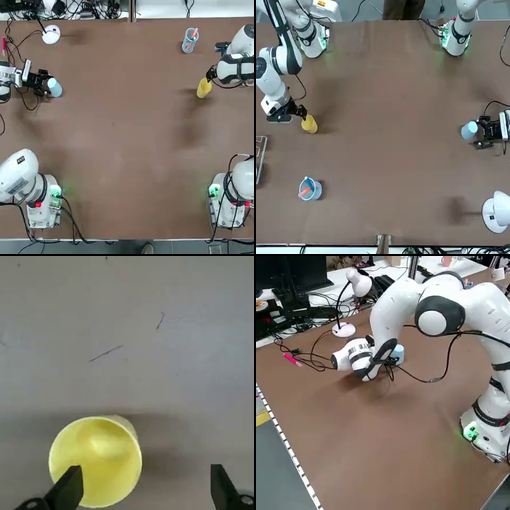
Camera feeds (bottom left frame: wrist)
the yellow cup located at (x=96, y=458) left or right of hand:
Left.
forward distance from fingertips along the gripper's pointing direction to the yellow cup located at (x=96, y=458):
9 cm.
